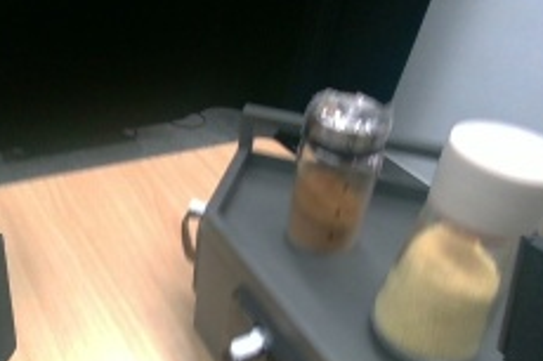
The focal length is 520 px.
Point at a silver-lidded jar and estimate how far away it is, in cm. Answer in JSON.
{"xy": [334, 168], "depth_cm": 40.9}
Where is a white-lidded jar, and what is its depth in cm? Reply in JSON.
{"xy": [466, 248], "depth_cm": 31.7}
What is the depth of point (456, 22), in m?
1.82
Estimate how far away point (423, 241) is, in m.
0.33
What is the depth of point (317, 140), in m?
0.41
